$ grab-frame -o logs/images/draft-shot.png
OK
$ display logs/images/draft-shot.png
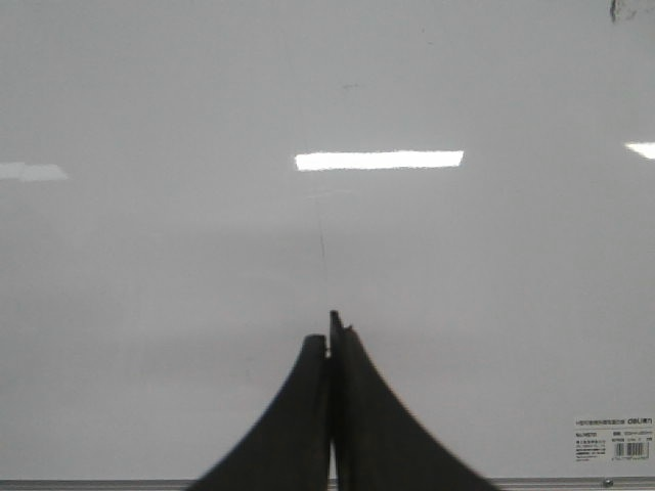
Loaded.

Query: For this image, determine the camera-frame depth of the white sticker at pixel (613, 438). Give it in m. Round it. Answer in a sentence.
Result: It's 0.31 metres away.
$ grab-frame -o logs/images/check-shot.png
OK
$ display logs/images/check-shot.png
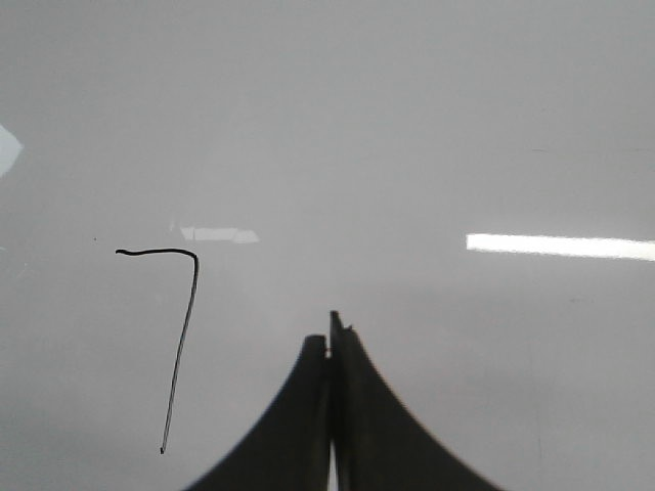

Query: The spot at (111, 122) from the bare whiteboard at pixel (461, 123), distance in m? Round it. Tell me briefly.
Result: Roughly 0.33 metres in a straight line.
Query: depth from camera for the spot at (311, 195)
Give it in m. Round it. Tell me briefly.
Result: Close to 0.41 metres.
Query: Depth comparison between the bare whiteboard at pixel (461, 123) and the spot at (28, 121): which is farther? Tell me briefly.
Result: Farther: the spot at (28, 121)
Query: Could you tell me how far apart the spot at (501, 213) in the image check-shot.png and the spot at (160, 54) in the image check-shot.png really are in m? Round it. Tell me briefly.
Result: Looks like 0.34 metres.
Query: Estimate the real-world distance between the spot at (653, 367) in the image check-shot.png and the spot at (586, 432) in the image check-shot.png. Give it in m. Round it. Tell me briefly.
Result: Looks like 0.06 metres.
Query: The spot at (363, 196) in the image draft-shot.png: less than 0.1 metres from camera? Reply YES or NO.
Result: NO
